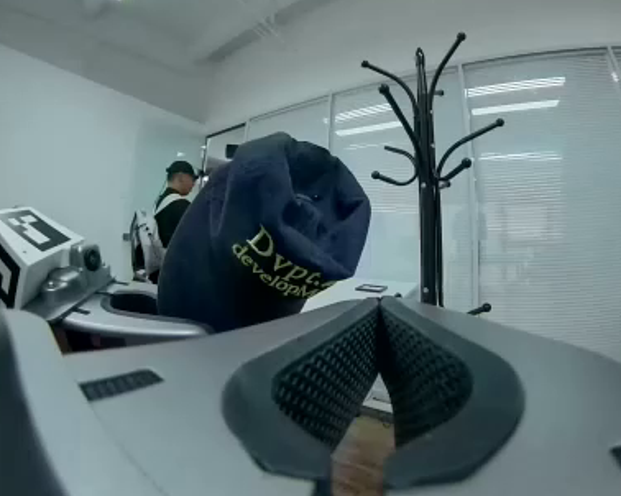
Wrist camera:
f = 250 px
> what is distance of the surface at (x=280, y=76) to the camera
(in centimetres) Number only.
233
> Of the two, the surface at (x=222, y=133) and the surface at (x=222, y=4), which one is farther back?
surface at (x=222, y=133)
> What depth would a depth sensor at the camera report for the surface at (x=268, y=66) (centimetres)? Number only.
245
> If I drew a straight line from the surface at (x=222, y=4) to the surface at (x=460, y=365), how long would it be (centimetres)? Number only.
356
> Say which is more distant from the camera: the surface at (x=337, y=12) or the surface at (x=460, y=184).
surface at (x=337, y=12)
